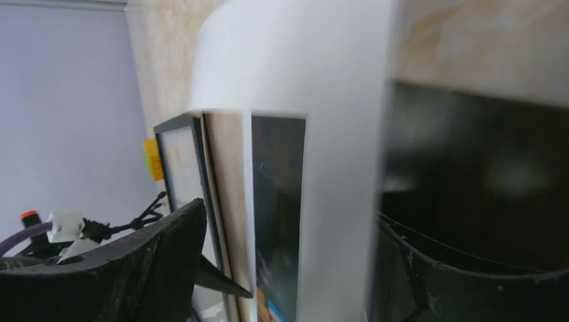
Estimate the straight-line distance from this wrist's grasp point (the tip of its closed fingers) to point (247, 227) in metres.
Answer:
0.149

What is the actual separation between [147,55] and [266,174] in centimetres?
51.5

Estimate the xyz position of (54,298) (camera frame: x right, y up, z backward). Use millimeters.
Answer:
(-40, -23, -50)

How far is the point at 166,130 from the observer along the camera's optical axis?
54.6cm

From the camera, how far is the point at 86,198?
85.2 centimetres

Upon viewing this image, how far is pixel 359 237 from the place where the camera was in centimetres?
12.8

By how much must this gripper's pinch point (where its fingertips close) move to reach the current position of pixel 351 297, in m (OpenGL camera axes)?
(0.043, -0.057, -0.018)

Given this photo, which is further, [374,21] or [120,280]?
[374,21]

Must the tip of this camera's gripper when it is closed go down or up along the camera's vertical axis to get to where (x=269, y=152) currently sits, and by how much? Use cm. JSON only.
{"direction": "up", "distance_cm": 2.8}

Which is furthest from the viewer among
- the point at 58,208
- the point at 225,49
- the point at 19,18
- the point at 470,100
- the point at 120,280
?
the point at 58,208

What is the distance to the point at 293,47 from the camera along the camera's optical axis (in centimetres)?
17.0

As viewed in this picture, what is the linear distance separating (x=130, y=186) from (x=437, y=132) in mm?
974

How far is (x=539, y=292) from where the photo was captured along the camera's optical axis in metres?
0.043

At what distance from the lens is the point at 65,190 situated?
0.820 m

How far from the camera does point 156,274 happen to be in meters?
0.088

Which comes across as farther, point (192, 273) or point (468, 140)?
point (192, 273)

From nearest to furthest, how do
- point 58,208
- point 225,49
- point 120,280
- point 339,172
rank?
point 120,280
point 339,172
point 225,49
point 58,208

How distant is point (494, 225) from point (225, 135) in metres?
0.243

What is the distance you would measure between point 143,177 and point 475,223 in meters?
0.976

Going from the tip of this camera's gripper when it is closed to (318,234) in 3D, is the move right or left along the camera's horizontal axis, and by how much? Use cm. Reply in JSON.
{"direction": "right", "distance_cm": 2.5}

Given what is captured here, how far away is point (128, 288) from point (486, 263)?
0.088 meters

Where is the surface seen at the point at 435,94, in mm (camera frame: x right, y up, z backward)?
(54, 25, -103)

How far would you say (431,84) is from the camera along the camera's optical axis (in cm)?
10.3

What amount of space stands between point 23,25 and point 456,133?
976 millimetres

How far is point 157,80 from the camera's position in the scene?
556mm

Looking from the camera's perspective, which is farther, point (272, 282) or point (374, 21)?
point (272, 282)

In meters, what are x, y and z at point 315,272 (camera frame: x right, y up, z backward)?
(0.020, -0.074, -0.196)
